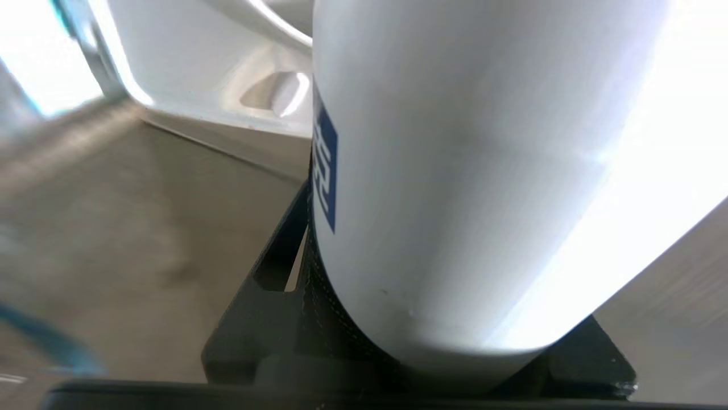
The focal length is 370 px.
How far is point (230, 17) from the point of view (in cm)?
24.9

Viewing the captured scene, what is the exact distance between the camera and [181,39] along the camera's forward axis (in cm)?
26.6

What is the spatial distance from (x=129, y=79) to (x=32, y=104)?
0.072 metres

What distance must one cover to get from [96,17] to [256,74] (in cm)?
12.3

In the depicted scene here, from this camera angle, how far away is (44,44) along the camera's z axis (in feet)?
0.887

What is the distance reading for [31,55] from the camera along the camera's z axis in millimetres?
268

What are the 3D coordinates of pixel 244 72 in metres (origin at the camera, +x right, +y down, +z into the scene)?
(-0.092, -0.101, 0.275)

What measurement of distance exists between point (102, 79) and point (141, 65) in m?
0.050

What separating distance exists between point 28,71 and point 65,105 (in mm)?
37

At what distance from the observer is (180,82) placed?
0.291m

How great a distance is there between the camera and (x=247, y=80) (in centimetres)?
27.9

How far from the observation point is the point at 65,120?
31.0 cm

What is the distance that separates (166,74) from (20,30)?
93mm

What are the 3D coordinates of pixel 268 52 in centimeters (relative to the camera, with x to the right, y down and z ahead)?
(-7.0, -11.0, 26.1)

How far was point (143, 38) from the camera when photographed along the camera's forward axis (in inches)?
10.67

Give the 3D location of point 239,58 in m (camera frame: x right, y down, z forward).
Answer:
(-0.094, -0.109, 0.268)

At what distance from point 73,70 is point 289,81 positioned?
185mm

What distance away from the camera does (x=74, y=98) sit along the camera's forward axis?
306 mm
